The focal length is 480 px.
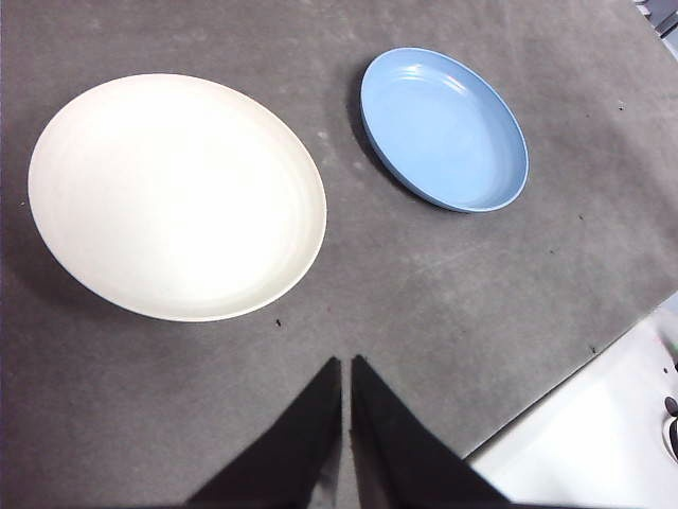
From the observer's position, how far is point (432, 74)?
0.552 meters

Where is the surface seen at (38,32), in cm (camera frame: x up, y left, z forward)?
(17.5, 24.2, 37.7)

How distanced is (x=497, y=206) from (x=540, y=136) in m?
0.181

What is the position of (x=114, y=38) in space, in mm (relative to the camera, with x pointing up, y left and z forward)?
(181, 194, 404)

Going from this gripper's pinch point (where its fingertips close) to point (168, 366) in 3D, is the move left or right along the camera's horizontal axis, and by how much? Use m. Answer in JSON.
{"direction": "left", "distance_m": 0.117}

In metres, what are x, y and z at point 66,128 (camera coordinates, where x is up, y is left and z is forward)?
(0.086, 0.190, 0.328)

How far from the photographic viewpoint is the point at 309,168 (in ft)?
1.320

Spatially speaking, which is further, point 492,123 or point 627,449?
point 492,123

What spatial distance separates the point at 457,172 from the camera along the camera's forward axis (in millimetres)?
505

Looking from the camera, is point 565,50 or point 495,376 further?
point 565,50

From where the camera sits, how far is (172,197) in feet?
1.184

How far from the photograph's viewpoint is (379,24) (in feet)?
1.838

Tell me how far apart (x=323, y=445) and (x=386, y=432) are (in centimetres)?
1.2

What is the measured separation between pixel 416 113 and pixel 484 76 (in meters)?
0.150

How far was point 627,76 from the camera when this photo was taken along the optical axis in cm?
76.9

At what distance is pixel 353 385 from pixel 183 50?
1.355 feet

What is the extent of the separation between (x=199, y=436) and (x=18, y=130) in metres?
0.247

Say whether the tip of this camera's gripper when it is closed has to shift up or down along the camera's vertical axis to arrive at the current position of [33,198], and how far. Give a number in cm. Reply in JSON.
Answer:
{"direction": "up", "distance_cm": 6.4}

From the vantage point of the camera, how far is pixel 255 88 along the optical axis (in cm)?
44.5

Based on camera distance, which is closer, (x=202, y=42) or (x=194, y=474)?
(x=194, y=474)

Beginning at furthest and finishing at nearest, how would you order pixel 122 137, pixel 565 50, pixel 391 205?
pixel 565 50 → pixel 391 205 → pixel 122 137

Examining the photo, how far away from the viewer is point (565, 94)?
665 millimetres

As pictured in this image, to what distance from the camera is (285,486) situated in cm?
7.0

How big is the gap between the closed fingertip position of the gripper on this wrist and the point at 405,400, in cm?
26.8

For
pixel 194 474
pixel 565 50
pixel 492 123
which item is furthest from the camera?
pixel 565 50

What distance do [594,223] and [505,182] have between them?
0.454ft

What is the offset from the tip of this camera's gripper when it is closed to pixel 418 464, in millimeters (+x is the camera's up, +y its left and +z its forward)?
(-3, -10, -49)
